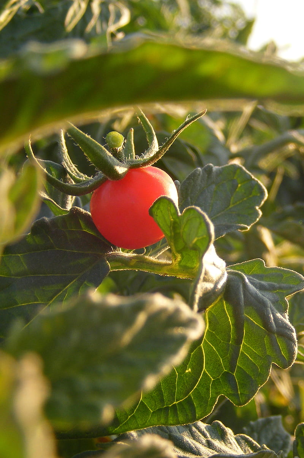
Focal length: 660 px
(1) What's the grasp width for the tomato stem at [146, 265] (inches)? Answer in JSON.
Solution: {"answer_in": 0.2}
(2) How wide does the hand have to open to take the red tomato at [131, 207] (inches)? Answer in JSON.
Solution: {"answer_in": 0.9}
(3) How long is the green calyx at its longest point (inches)? Answer in JSON.
Solution: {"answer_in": 2.0}
